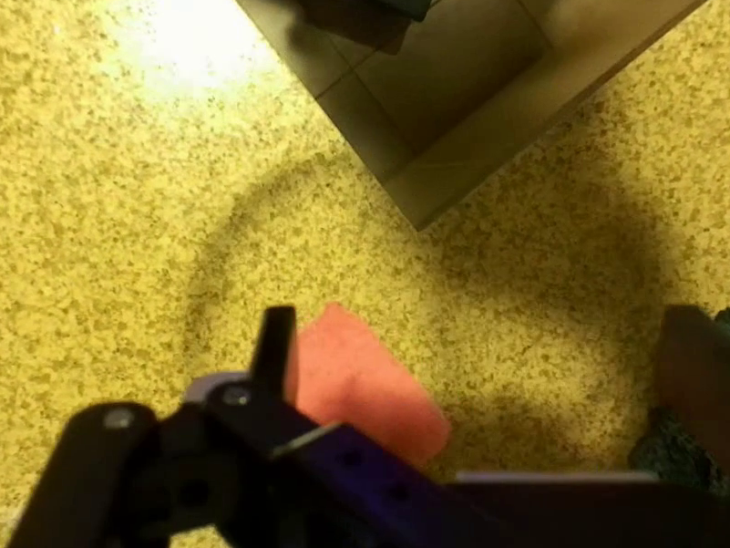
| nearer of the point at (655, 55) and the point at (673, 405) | the point at (673, 405) |
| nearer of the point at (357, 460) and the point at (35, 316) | the point at (357, 460) |
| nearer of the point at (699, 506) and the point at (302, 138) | the point at (699, 506) |
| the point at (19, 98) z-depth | 18 inches |
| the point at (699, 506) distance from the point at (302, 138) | 16 inches |
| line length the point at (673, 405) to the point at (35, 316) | 17 inches |
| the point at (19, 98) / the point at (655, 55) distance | 18 inches |
